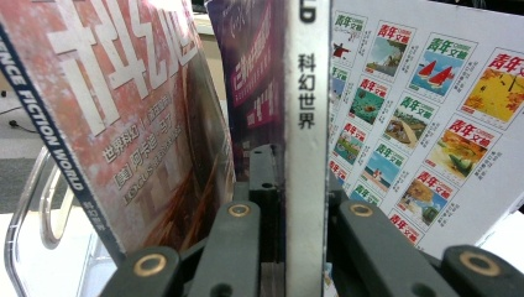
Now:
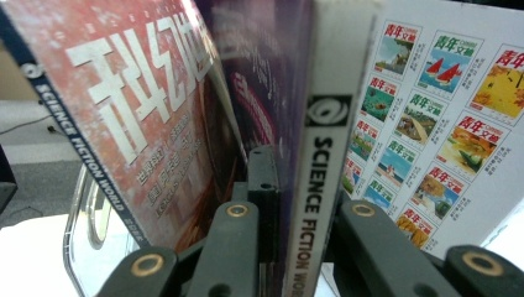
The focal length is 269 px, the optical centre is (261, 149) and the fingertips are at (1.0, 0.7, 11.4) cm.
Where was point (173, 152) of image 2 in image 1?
[149, 133]
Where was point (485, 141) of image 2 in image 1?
[475, 145]
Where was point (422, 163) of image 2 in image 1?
[410, 168]
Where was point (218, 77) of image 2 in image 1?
[203, 68]
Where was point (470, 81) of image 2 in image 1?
[462, 84]
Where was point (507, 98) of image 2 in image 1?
[499, 101]
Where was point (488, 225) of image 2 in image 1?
[477, 232]
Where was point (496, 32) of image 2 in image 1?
[490, 36]
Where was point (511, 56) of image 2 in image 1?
[504, 59]
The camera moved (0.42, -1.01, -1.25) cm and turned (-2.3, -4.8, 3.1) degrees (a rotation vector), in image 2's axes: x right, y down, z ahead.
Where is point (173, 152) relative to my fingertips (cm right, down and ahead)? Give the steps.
In image 1: (149, 133)
Lens distortion: small
With the camera's turn undone = (149, 133) rotated by (2.3, 4.8, -3.1) degrees = (173, 128)
Parallax in y = 128 − 152 = -24 px
Pixels from centre = 128 − 149 = -21 px
Depth = (focal length × move down − pixels from centre × move ahead) ÷ parallax = (269 × (-1.01) − (-21) × (-1.25)) ÷ (-24) = (-271.69 − 26.25) ÷ (-24) = -297.94 ÷ (-24) = 12.4 cm
Right of the camera = (x − centre x) × depth ÷ focal length = (173 − 261) × 12.4 ÷ 269 = -4.1 cm
Down from the camera = (y − centre y) × depth ÷ focal length = (152 − 149) × 12.4 ÷ 269 = 0.1 cm
Offset = (right, down, depth) − fingertips = (-4.1, 0.1, 12.4) − (1.0, 0.7, 11.4) = (-5.1, -0.6, 1.0) cm
If I closed now, would that point be between the fingertips? no
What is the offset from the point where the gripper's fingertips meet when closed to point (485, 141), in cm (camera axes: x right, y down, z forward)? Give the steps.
In image 1: (475, 145)
Lens distortion: small
With the camera's turn undone = (475, 145) rotated by (2.3, 4.8, -3.1) degrees = (514, 120)
Parallax in x = 514 − 485 = 29 px
Pixels from centre = 514 − 261 = 253 px
Depth = (focal length × move right − pixels from centre × move ahead) ÷ parallax = (269 × 0.42 − 253 × (-1.25)) ÷ 29 = (112.98 − (-316.25)) ÷ 29 = 429.23 ÷ 29 = 14.8 cm
Right of the camera ≈ 12.5 cm
Down from the camera ≈ -0.4 cm
Offset = (right, down, depth) − fingertips = (12.5, -0.4, 14.8) − (1.0, 0.7, 11.4) = (11.5, -1.1, 3.4) cm
If I closed now, would that point be between the fingertips? no
